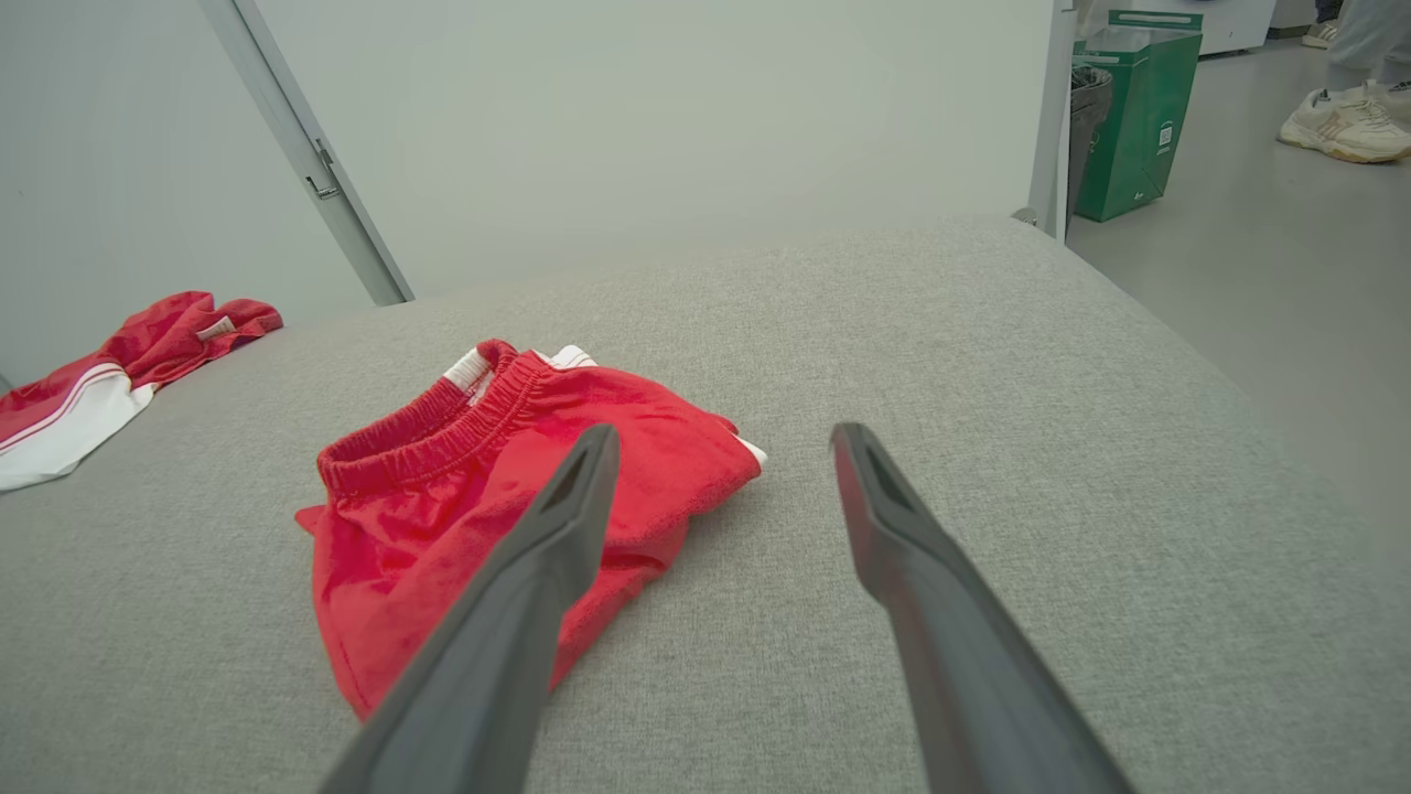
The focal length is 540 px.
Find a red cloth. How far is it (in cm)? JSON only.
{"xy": [159, 349], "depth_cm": 47.7}
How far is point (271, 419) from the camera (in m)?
0.358
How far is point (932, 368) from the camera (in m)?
0.285
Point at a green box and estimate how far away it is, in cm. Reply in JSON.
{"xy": [1143, 47], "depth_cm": 104.0}
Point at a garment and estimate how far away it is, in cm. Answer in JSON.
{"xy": [438, 475], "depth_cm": 23.0}
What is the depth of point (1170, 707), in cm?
15.8
